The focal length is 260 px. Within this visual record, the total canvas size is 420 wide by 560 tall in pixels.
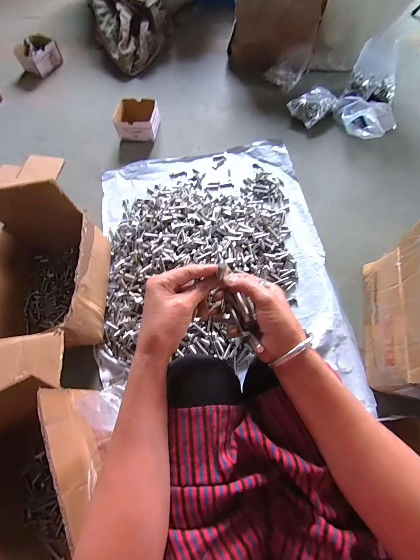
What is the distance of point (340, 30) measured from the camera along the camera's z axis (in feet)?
3.564

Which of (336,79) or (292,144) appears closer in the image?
(292,144)

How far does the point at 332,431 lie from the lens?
0.835 ft

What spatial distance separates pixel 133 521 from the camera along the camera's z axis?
225 millimetres

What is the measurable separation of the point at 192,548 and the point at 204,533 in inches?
0.62

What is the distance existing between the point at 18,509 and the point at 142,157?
1.119 m

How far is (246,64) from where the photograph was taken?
1.196 metres

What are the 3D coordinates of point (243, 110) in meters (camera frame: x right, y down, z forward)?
(0.145, -0.726, 1.107)

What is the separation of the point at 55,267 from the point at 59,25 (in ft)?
4.996

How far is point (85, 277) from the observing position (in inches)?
25.83

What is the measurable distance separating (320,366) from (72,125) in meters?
1.352

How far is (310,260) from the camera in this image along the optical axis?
2.706 ft

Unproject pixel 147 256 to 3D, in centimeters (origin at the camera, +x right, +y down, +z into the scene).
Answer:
(-18.3, -6.9, 76.0)

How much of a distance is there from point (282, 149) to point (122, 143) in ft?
2.154

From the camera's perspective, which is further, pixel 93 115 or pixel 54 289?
pixel 93 115

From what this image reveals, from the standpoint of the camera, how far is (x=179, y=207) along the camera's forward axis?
2.724 feet

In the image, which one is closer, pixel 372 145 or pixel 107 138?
pixel 372 145

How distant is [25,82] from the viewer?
1.272 metres

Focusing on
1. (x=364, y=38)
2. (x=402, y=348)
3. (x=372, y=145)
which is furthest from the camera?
(x=364, y=38)

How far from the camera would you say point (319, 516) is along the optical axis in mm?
259

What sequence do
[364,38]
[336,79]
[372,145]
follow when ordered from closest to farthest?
[372,145]
[364,38]
[336,79]

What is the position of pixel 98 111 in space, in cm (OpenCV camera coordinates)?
(-49.2, -74.4, 114.3)

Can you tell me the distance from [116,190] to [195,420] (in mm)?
903
